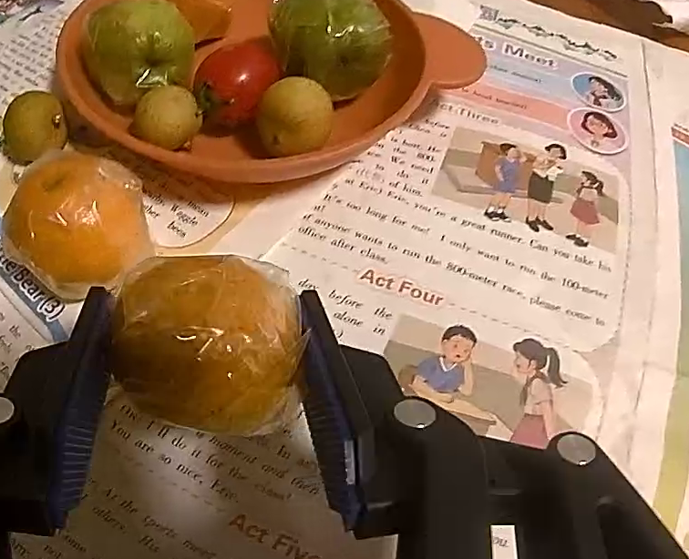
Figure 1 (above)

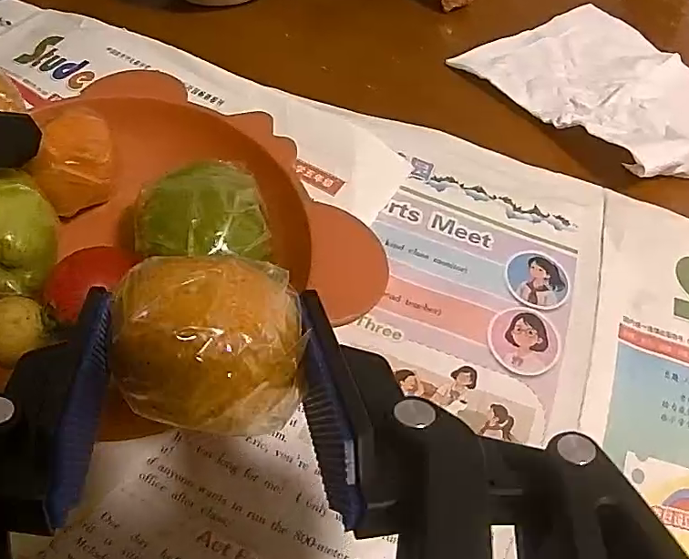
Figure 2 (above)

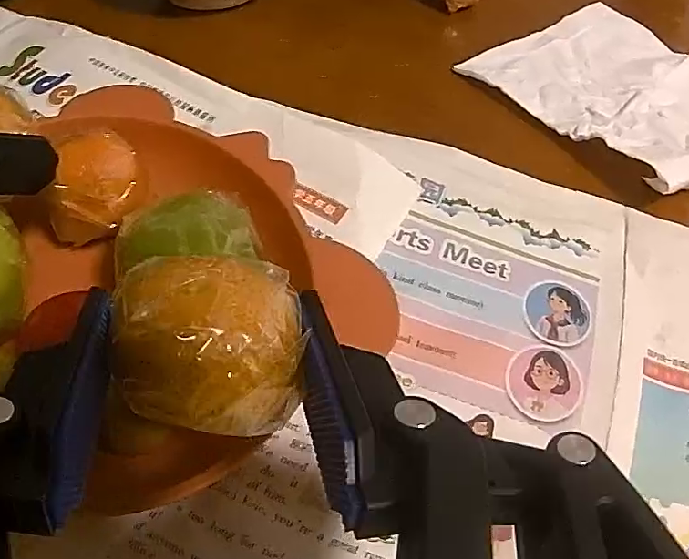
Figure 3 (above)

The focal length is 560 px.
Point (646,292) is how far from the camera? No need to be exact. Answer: approximately 20 cm
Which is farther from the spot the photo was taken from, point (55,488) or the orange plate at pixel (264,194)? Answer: the orange plate at pixel (264,194)
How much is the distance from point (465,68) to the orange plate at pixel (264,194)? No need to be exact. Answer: approximately 15 cm
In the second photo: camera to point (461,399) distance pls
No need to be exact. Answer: approximately 18 cm
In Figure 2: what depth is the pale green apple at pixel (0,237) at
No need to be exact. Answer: approximately 15 cm
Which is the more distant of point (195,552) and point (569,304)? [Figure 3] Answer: point (569,304)
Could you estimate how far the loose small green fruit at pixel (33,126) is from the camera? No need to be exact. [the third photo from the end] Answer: approximately 17 cm
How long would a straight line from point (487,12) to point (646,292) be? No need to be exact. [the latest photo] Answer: approximately 22 cm
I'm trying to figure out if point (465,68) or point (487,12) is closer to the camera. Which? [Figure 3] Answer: point (465,68)
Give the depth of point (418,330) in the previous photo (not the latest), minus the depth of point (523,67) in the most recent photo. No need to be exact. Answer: -9 cm
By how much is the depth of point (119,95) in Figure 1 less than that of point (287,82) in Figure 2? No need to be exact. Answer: 9 cm
